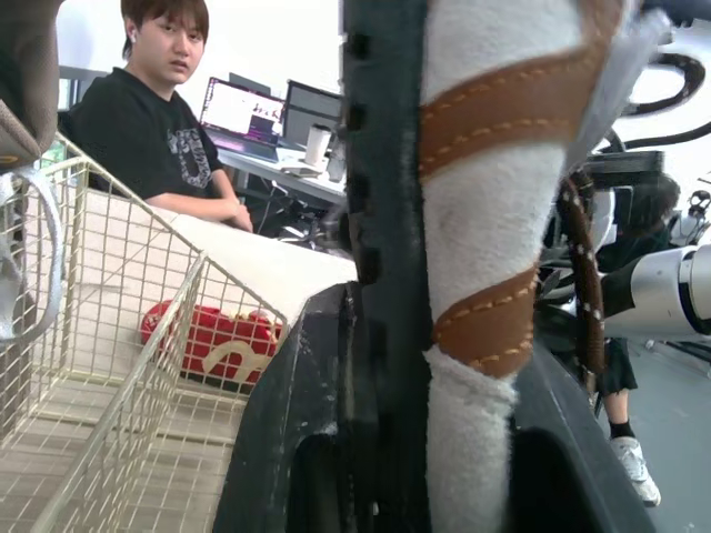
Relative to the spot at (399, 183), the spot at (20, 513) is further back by 6.7 inches.
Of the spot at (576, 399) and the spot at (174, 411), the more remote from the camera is the spot at (174, 411).
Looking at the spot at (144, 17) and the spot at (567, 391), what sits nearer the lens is the spot at (567, 391).
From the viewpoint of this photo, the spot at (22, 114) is 7.1 inches away.
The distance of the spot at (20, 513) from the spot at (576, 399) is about 11.5 inches.
